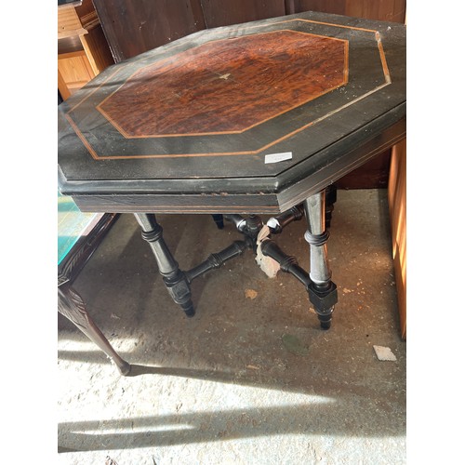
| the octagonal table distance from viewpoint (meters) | 1.55 |
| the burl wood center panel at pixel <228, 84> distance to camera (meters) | 1.77 |
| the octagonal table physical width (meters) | 1.00 |
